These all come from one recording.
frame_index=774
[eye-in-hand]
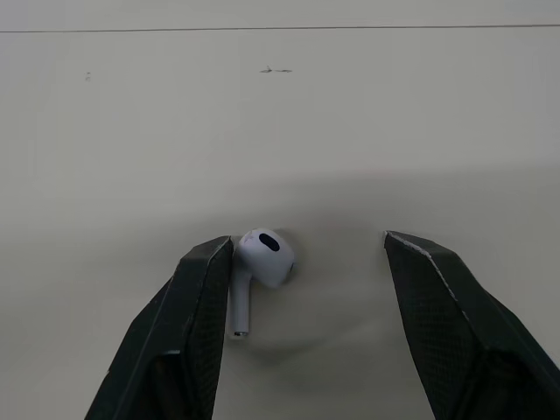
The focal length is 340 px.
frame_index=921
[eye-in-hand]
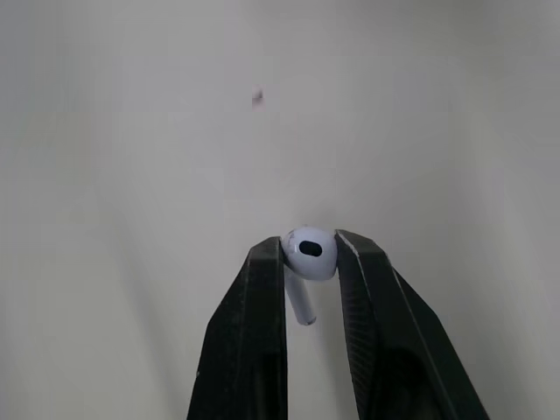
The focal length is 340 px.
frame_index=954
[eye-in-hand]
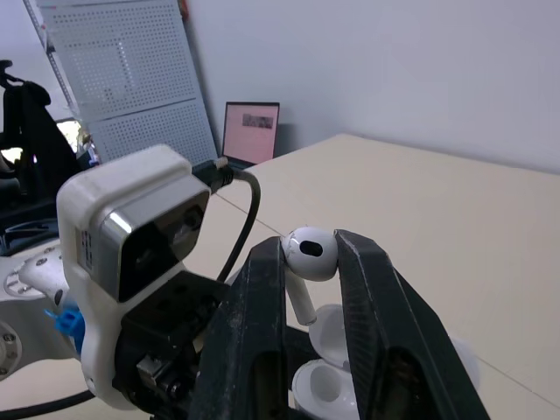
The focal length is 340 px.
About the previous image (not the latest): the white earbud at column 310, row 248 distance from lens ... 4 inches
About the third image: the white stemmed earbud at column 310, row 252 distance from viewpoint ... 4 inches
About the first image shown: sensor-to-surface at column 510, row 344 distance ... 2 inches
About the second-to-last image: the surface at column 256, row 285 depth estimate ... 3 inches
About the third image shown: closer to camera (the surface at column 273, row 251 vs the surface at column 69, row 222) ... The surface at column 273, row 251
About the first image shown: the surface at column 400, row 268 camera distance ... 4 inches
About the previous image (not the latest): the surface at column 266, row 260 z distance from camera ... 3 inches
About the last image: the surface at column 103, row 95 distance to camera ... 48 inches
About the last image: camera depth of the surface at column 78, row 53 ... 45 inches
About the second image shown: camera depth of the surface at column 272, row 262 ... 3 inches
